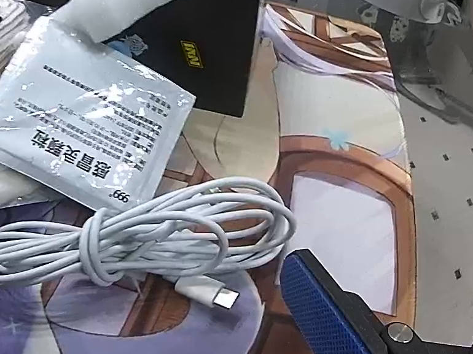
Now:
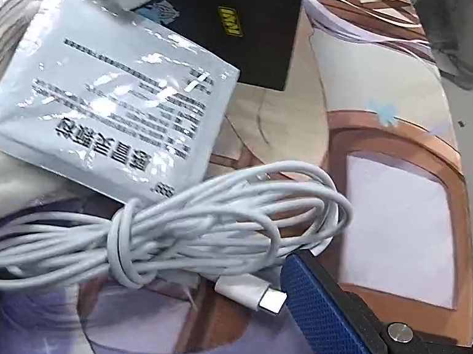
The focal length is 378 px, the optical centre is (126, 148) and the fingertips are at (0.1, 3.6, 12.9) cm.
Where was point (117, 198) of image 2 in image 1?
[83, 202]
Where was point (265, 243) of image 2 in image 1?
[217, 251]
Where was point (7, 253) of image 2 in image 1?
out of view
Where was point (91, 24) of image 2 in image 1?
[68, 53]
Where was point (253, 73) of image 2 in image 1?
[211, 101]
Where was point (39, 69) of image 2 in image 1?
[21, 89]
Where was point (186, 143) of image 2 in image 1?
[143, 157]
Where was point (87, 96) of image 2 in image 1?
[60, 113]
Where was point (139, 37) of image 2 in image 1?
[107, 66]
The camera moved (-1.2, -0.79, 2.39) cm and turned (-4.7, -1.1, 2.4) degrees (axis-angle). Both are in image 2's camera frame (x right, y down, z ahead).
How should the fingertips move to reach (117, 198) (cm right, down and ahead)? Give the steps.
Same point in image 1: (83, 202)
Lens distortion: small
Without the rotation = (83, 202) rotated by (4.7, 1.1, -2.4) degrees = (92, 172)
Disparity in y = 172 - 198 = -26 px
Pixels from centre = 172 - 148 = 24 px
Depth = (focal length * move down - pixels from centre * move ahead) / disparity = (378 * (-0.79) - 24 * 2.39) / (-26) = (-298.62 - 57.36) / (-26) = -355.98 / (-26) = 13.7 cm
Right of the camera = (x - centre x) * depth / focal length = (117 - 126) * 13.7 / 378 = -0.3 cm
Down from the camera = (y - centre y) * depth / focal length = (198 - 148) * 13.7 / 378 = 1.8 cm
Offset = (right, down, depth) - fingertips = (-0.3, 1.8, 13.7) - (0.1, 3.6, 12.9) = (-0.4, -1.8, 0.8) cm
Would closing now pinch that exact spot? maybe
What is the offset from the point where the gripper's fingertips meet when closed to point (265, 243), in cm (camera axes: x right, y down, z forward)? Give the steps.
Same point in image 1: (217, 251)
Lens distortion: too large to triangulate
Estimated depth ~ 11.4 cm
Right of the camera ~ 4.5 cm
Down from the camera ~ 3.1 cm
Offset = (right, down, depth) - fingertips = (4.5, 3.1, 11.4) - (0.1, 3.6, 12.9) = (4.4, -0.5, -1.5) cm
Would closing now pinch that exact spot? maybe
